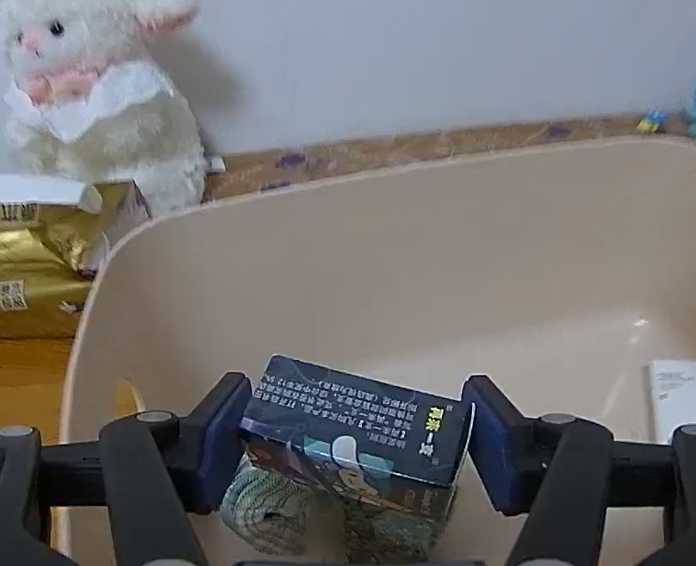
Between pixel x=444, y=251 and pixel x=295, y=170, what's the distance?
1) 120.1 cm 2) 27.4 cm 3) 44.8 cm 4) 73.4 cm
2) 27.4 cm
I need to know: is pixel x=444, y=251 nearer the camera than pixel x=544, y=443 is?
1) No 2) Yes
1) No
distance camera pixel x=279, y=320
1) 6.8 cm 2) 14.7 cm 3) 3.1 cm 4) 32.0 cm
4) 32.0 cm
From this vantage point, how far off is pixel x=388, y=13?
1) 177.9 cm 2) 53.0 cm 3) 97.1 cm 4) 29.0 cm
2) 53.0 cm
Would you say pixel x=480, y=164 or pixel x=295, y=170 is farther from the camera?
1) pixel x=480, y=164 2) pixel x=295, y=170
2) pixel x=295, y=170
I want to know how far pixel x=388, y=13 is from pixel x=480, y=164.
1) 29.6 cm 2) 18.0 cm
1) 29.6 cm
